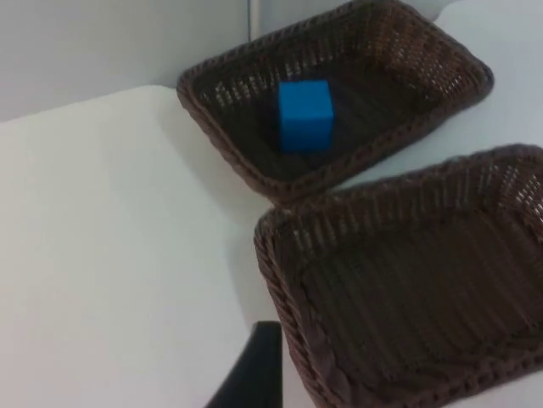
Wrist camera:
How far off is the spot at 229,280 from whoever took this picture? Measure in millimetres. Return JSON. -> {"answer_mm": 476}
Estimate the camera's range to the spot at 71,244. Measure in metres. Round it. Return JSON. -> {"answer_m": 0.49}
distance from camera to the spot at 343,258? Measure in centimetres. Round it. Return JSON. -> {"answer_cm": 47}
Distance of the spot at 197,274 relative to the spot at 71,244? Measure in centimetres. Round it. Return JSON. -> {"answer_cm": 12}
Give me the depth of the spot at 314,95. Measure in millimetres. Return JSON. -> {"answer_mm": 513}
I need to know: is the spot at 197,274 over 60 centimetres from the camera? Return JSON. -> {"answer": false}
